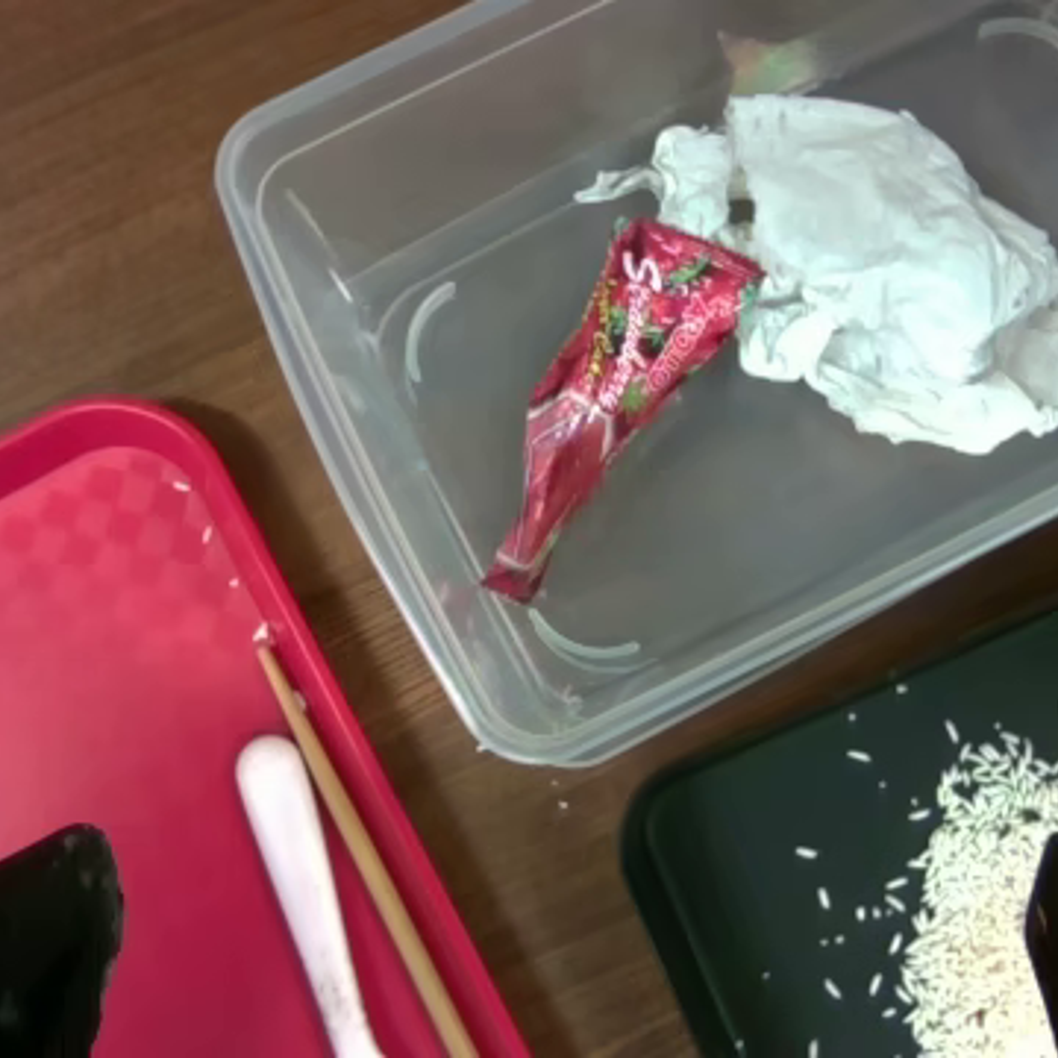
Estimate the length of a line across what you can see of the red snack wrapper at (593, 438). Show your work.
True size ≈ 13.4 cm
Edges: (510, 598), (697, 239)
Size in pixels = √((697 − 510)² + (598 − 239)²) = 405 px
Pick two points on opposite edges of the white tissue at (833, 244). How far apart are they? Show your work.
True size ≈ 14.8 cm
Edges: (712, 133), (1039, 433)
Size in pixels = √((1039 − 712)² + (433 − 133)²) = 444 px
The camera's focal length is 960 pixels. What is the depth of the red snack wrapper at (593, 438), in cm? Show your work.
Depth = focal length × true size / size in pixels = 960 × 13.4 / 405 = 31.8 cm
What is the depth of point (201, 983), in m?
0.304
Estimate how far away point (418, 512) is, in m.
0.324
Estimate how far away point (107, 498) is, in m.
0.334
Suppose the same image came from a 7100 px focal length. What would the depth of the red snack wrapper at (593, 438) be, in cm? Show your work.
Depth = focal length × true size / size in pixels = 7100 × 13.4 / 405 = 234.9 cm
